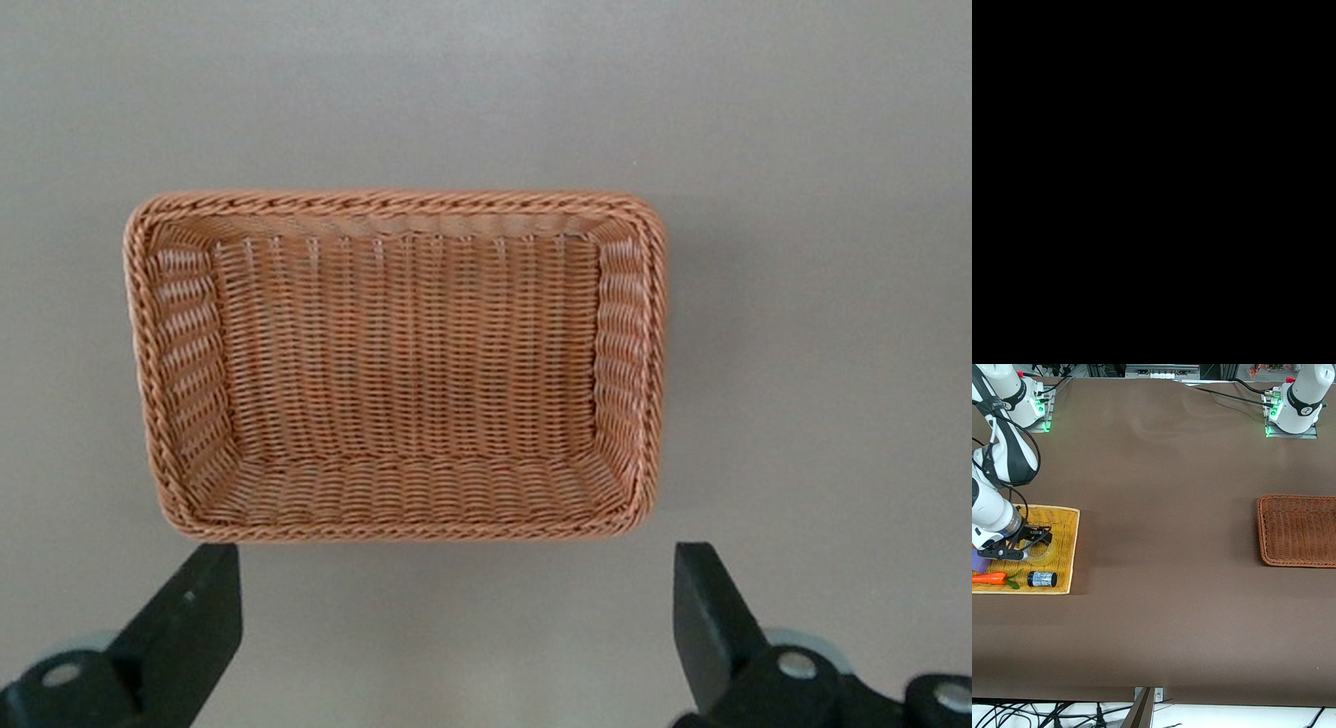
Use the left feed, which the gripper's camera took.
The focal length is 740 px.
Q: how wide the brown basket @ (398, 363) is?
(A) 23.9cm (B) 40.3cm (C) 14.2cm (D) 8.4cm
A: A
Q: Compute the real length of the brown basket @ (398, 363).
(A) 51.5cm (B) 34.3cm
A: B
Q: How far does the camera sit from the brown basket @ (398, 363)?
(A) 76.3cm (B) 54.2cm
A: B
